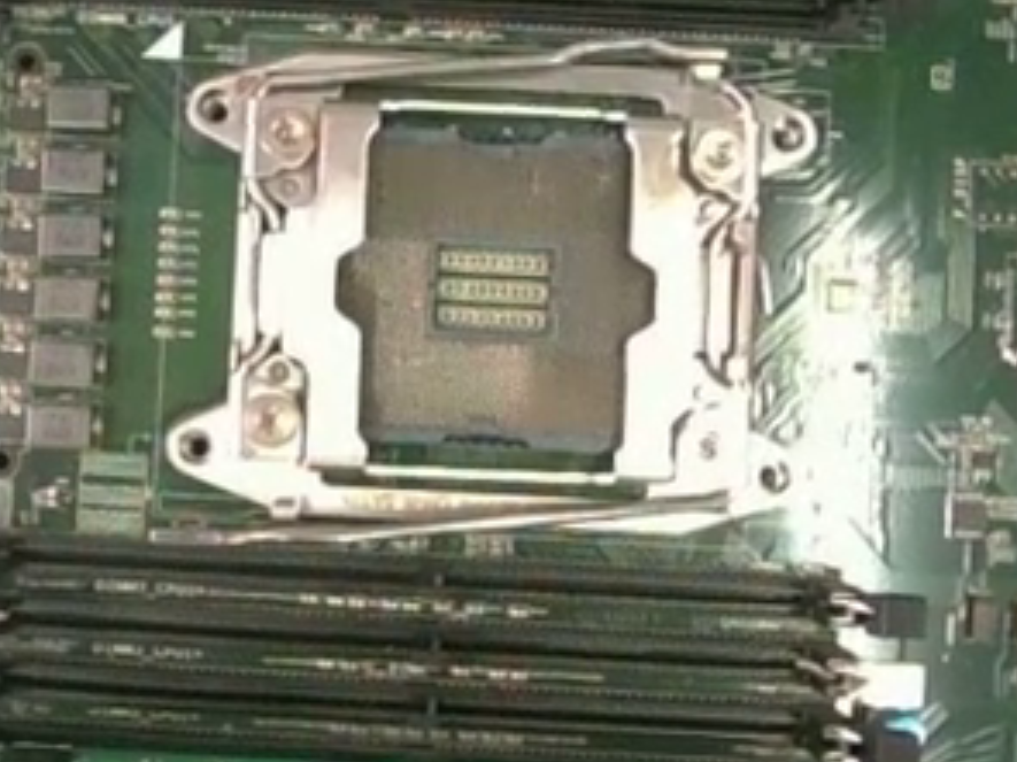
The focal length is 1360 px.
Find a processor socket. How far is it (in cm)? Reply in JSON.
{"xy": [494, 298], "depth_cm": 22.2}
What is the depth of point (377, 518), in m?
0.222
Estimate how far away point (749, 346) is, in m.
0.220
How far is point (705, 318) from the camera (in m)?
0.220
